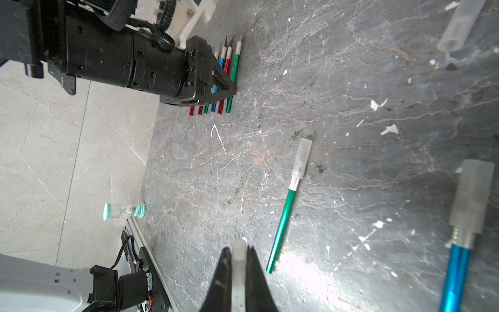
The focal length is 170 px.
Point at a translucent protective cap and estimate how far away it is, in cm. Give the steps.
Pixel: (305, 143)
Edges: (296, 177), (306, 139)
Size in pixels = sqrt((306 - 296)^2 + (177 - 139)^2) = 39 px
True size ≈ 4.0 cm
Distance = focal length * true size / size in pixels = 170 * 4.0 / 39 = 17.4 cm
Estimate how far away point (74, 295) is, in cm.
30.0
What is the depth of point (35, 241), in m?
0.52
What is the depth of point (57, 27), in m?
0.14
